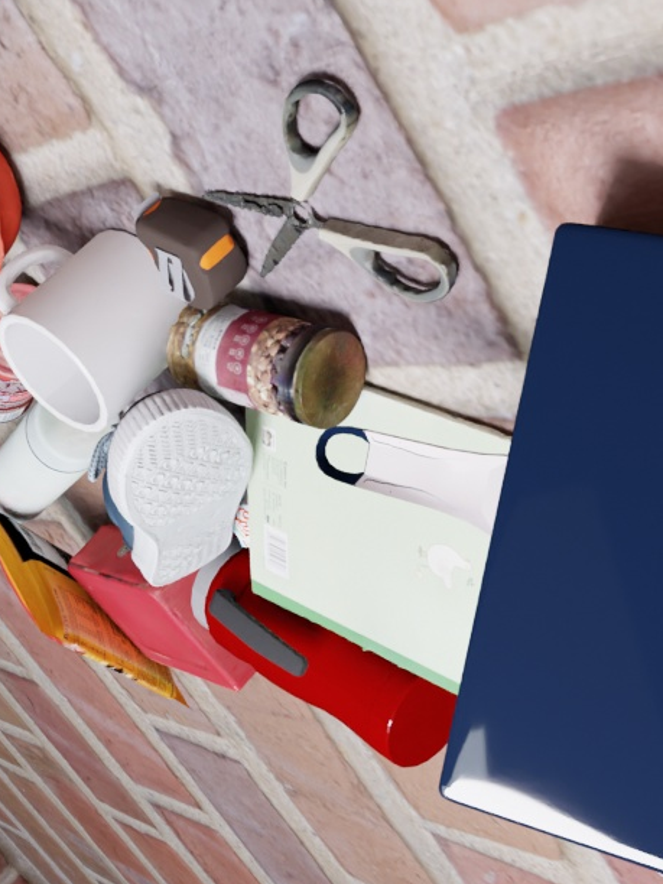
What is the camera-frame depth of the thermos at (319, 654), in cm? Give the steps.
Opposite edges: (198, 575), (444, 745)
Physical span across the line of sight ≈ 20.2 cm
Span in pixels = √((444 - 198)² + (745 - 575)²) = 299 px
Focal length ≈ 1330 px
Distance from the camera = focal length × physical span / span in pixels = 1330 × 20.2 / 299 = 89.9 cm
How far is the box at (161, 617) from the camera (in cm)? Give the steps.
Opposite edges: (71, 558), (254, 673)
Physical span across the line of sight ≈ 17.3 cm
Span in pixels = √((254 - 71)² + (673 - 558)²) = 216 px
Distance from the camera = focal length × physical span / span in pixels = 1330 × 17.3 / 216 = 106.5 cm
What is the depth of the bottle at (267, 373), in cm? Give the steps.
Opposite edges: (170, 335), (363, 387)
Physical span across the line of sight ≈ 11.3 cm
Span in pixels = √((363 - 170)² + (387 - 335)²) = 200 px
Distance from the camera = focal length × physical span / span in pixels = 1330 × 11.3 / 200 = 75.1 cm
